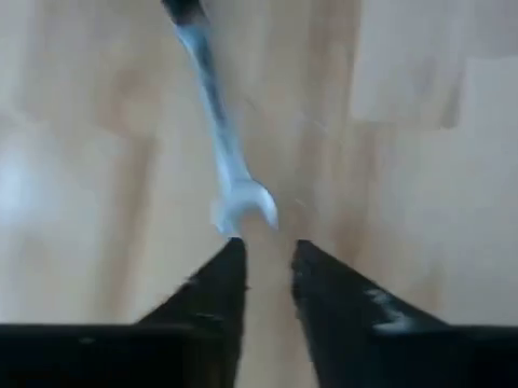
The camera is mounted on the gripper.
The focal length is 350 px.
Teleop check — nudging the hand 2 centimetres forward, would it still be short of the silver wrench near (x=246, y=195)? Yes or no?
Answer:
yes
